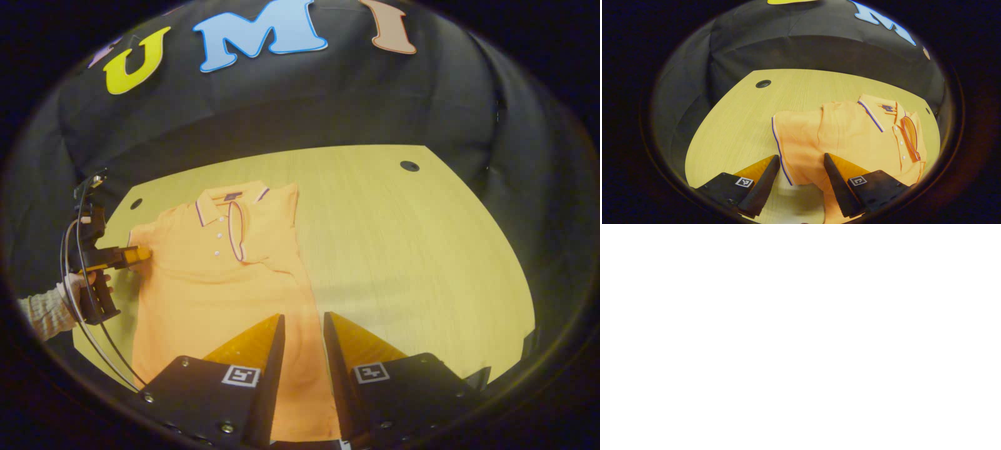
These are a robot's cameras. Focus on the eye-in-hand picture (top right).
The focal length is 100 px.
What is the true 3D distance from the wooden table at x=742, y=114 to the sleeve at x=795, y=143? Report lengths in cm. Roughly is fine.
They're about 16 centimetres apart.
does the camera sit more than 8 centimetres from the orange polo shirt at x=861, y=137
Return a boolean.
True
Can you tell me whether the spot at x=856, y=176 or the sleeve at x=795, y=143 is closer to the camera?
The spot at x=856, y=176.
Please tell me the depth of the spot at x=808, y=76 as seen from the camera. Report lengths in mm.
The camera is 338 millimetres from the spot at x=808, y=76.
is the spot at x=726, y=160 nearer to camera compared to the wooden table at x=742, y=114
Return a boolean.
True
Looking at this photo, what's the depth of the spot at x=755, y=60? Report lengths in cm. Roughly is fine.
Maybe 39 centimetres.
